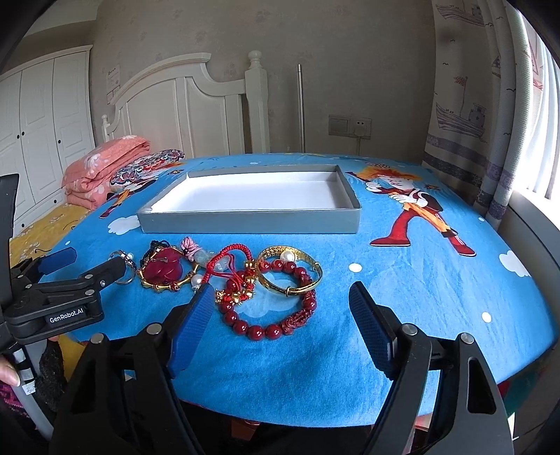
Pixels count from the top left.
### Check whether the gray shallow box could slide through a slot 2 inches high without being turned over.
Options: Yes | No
Yes

